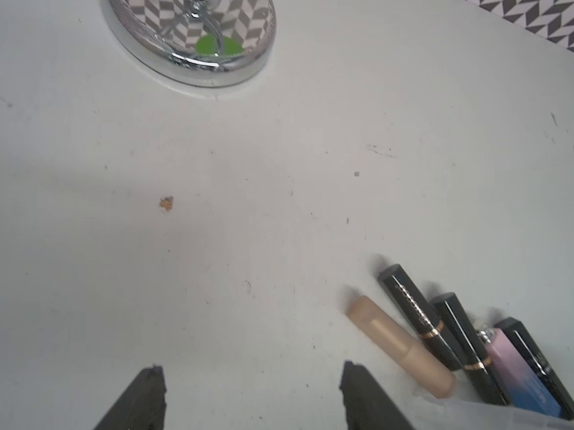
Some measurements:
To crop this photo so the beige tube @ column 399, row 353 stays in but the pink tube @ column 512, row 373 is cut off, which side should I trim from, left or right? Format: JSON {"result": "right"}
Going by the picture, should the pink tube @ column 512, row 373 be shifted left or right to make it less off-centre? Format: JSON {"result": "left"}
